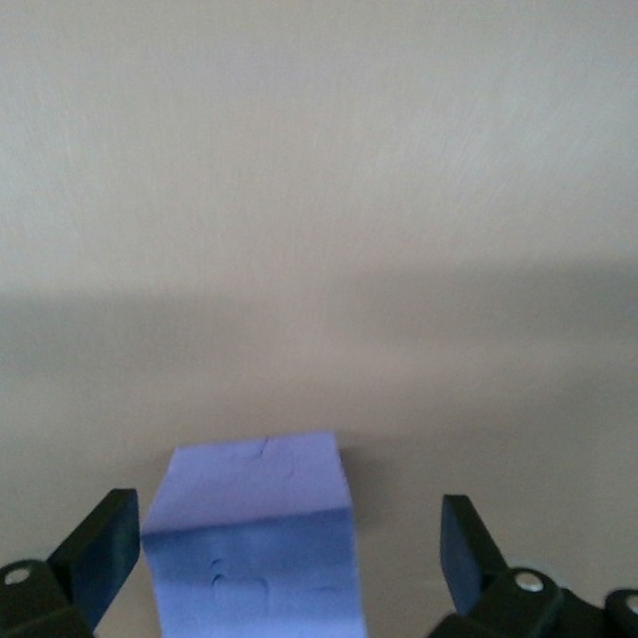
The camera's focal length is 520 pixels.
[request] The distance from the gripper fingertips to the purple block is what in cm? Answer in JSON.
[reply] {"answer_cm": 2.3}
